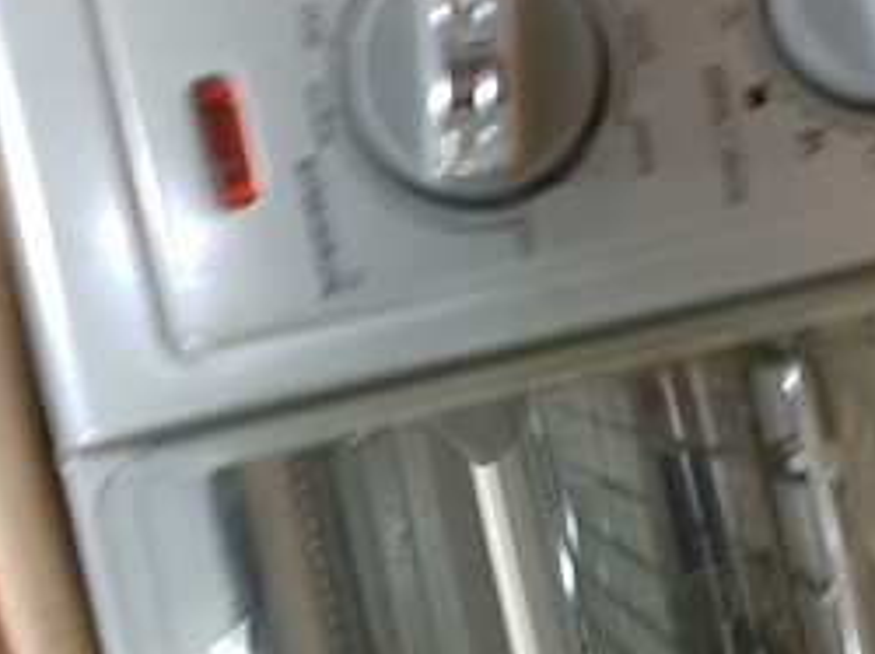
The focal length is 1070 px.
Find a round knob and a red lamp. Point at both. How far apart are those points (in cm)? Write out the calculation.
Round knob: at (463, 61), depth ≈ 13.5 cm
Red lamp: at (229, 141), depth ≈ 15.9 cm
Difference across the image ≈ 3.6 cm
Depth difference = 15.9 − 13.5 = 2.4 cm
Straight-line distance = √(difference across the image² + depth difference²) = √(3.6² + 2.4²) = 4.3 cm
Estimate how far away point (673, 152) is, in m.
0.157
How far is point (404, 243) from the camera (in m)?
0.158
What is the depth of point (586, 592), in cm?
38.5
